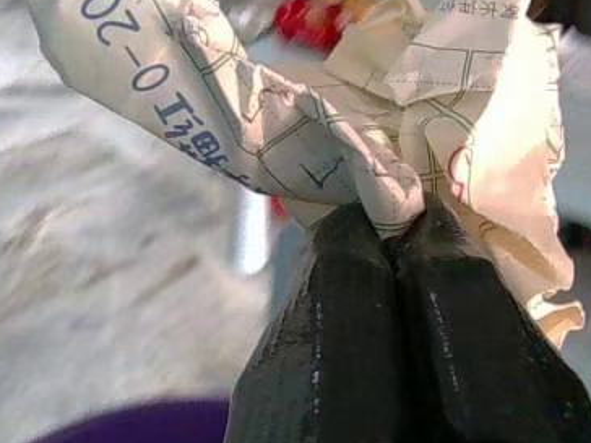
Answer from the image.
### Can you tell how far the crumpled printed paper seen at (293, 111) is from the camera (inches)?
3.5in

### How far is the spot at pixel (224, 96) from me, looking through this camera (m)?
0.094m

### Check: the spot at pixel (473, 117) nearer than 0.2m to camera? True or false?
true

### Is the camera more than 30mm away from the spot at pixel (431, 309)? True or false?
true

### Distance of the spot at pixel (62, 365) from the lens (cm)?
111.4cm

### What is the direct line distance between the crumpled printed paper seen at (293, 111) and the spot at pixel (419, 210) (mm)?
22mm

